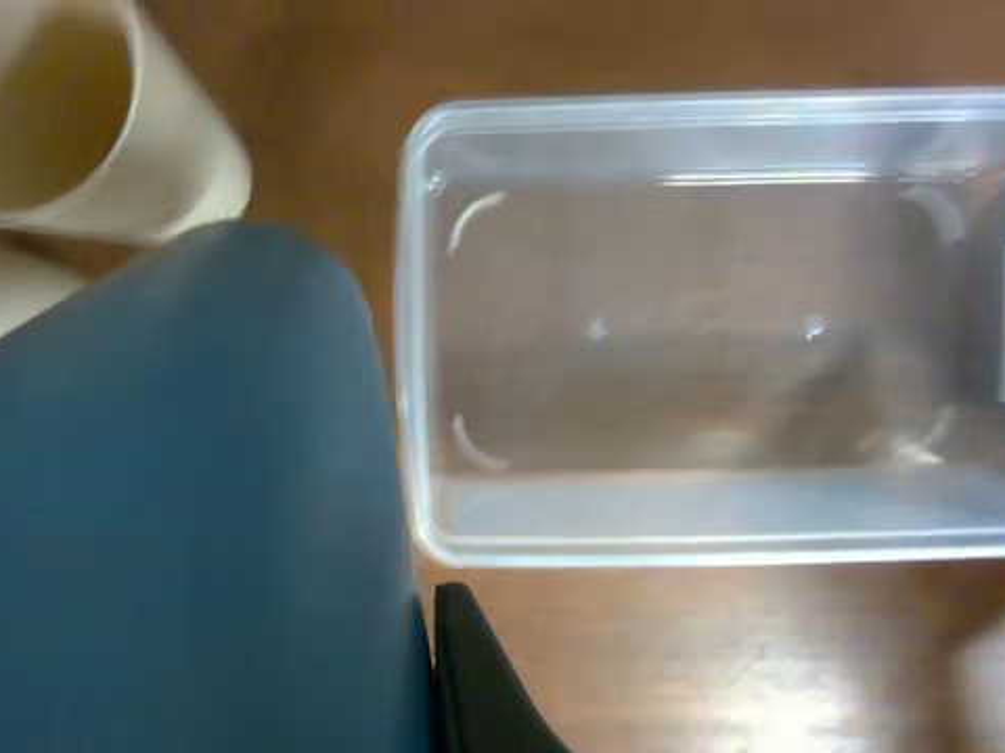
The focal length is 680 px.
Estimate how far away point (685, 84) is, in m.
0.35
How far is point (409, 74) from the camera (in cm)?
35.4
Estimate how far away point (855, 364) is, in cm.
36.7
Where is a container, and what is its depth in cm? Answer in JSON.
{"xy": [702, 272], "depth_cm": 36.3}
